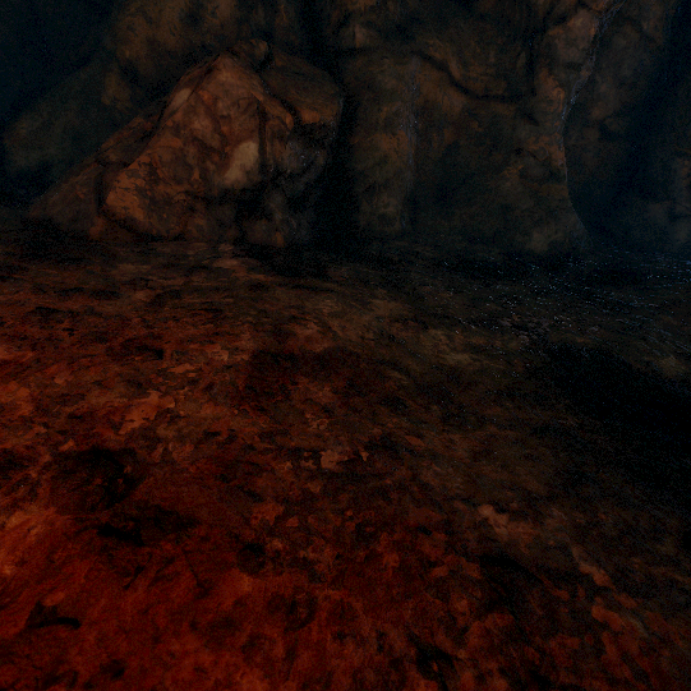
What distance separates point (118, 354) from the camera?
5.17ft

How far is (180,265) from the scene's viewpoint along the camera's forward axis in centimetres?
251

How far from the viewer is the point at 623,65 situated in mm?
4894

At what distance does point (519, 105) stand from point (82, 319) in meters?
4.38

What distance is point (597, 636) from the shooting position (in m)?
0.96

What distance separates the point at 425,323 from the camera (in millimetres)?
2256

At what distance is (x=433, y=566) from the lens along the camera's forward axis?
41.0 inches

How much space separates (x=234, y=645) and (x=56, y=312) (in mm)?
1672

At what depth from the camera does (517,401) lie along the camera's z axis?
1858 millimetres

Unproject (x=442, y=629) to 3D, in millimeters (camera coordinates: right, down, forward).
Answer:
(210, 613, 923)

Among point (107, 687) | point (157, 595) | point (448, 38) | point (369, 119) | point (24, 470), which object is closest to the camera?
point (107, 687)

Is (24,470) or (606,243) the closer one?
(24,470)

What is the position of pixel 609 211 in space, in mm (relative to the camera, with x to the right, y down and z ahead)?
(3573, -1827, 5522)

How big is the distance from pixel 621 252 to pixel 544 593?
5.02 m

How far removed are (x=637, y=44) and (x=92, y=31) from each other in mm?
6184

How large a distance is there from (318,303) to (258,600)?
149 cm

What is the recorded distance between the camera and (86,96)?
352cm

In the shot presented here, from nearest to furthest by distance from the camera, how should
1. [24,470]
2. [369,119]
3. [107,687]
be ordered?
[107,687] → [24,470] → [369,119]

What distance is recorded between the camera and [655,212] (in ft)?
17.0

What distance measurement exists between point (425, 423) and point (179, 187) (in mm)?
2315

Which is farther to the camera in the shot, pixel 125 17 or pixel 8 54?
pixel 8 54

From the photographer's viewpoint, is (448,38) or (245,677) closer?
(245,677)

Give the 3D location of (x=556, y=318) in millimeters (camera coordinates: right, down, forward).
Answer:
(1328, -176, 2601)
